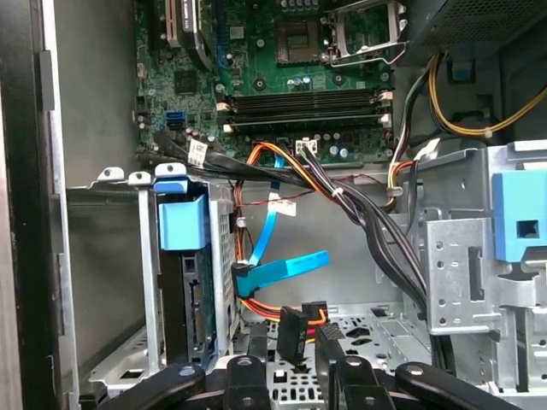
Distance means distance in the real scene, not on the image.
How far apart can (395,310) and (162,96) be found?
0.309 m

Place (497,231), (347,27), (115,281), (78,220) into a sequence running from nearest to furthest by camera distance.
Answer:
1. (497,231)
2. (78,220)
3. (115,281)
4. (347,27)

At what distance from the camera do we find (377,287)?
0.340m

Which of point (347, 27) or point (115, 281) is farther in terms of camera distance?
point (347, 27)

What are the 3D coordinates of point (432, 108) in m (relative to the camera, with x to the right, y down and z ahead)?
(0.141, -0.088, 0.294)

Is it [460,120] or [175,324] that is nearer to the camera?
[175,324]

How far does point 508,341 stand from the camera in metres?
0.176

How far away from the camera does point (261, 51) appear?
0.323 metres

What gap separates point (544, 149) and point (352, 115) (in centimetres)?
16.8

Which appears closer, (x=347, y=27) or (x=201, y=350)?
(x=201, y=350)

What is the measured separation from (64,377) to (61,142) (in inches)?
4.93

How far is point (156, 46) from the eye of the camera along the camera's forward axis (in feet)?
1.060

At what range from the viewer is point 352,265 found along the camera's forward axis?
341mm

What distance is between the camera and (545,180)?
0.541 feet

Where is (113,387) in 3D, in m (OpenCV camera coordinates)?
(-0.089, 0.101, 0.189)

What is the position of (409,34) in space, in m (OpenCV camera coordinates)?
(0.118, -0.149, 0.286)

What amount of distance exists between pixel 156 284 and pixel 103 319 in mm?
82

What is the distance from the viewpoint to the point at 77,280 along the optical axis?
224 millimetres

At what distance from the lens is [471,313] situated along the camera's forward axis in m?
0.176

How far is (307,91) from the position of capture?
321 millimetres

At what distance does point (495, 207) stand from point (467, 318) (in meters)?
0.059

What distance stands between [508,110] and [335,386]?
326mm

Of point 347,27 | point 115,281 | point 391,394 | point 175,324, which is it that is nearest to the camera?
point 391,394
